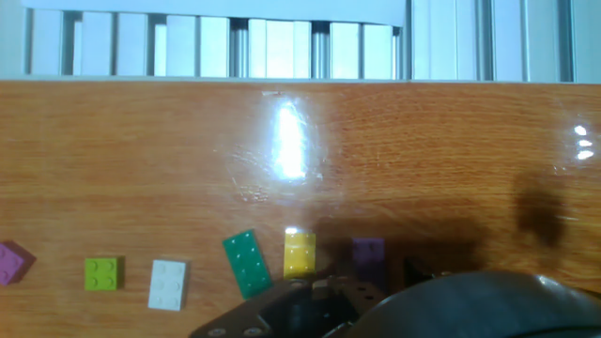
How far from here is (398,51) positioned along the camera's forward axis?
242 millimetres

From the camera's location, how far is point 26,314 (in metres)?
0.222

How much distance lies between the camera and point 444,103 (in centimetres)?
23.4

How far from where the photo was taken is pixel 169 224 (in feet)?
0.743

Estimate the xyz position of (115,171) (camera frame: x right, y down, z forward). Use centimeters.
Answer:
(-10.2, 0.0, 22.8)

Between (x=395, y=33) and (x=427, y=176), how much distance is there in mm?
84

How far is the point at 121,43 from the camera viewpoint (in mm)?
237

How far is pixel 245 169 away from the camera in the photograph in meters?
0.229

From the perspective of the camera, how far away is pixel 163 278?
0.215 meters

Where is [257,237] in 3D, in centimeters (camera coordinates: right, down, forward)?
(-2.6, 3.5, 22.7)

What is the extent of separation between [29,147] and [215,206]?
0.104m

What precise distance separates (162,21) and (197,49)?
27mm

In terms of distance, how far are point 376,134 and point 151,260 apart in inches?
5.41

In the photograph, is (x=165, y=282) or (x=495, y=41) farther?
(x=495, y=41)

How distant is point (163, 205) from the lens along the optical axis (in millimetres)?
227

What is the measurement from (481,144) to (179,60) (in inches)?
6.78

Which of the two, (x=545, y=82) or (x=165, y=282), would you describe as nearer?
(x=165, y=282)

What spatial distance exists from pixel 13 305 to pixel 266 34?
0.198 m

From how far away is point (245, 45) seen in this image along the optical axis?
0.795ft

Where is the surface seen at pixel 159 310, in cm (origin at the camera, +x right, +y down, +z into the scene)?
(-7.7, 7.3, 22.3)
